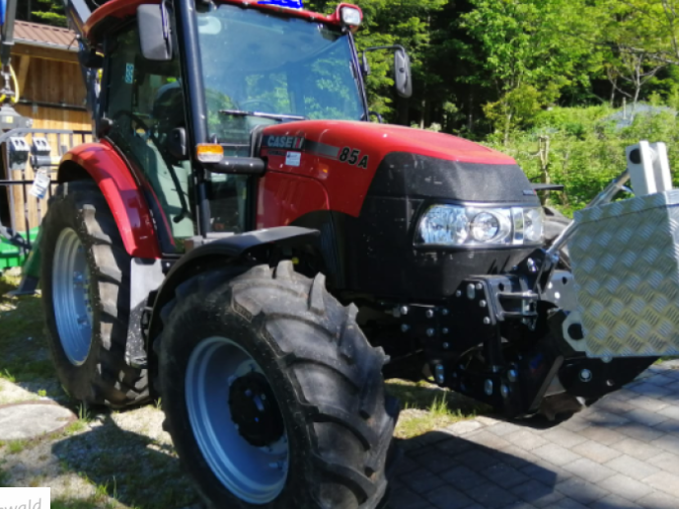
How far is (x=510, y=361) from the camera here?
283 centimetres

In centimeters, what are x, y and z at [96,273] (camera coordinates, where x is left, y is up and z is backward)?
(139, -11, -386)

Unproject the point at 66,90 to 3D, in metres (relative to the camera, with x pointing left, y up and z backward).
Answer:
(5.17, 3.12, -12.86)

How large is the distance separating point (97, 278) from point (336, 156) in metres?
1.72

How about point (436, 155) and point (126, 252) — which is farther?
point (126, 252)

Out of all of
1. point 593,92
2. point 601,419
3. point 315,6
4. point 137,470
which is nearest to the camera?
point 137,470

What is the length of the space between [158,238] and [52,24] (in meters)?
19.3

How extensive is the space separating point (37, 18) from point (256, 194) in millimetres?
24966

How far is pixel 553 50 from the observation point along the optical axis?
23.2m

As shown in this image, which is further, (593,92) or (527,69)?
(593,92)

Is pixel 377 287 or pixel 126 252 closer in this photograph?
pixel 377 287

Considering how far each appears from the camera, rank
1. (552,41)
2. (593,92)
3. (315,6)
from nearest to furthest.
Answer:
(315,6)
(552,41)
(593,92)

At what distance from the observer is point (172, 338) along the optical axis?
2908 mm

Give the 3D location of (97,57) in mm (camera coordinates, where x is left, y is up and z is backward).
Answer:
(1674, 1360, -4695)

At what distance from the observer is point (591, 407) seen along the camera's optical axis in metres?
4.43

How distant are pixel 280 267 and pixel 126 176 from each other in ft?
5.97

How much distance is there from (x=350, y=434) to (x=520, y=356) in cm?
85

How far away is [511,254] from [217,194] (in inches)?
61.7

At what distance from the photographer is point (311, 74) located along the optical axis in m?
3.85

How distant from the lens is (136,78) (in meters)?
4.15

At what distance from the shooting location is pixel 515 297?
2.63 metres

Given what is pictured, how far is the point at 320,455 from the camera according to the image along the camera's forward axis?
92.2 inches

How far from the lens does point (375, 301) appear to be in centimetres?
302
